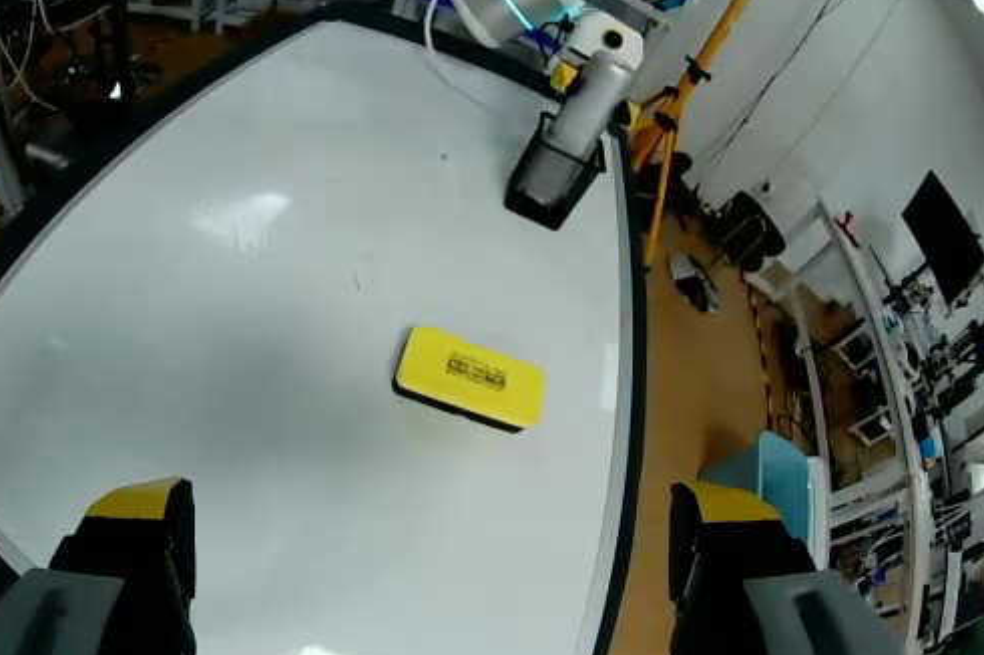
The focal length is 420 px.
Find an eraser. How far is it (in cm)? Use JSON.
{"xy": [470, 376], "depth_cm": 30.4}
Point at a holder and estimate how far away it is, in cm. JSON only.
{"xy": [555, 175], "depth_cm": 41.8}
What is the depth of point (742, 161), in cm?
207.9
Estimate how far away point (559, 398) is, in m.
0.343
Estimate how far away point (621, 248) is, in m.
0.490
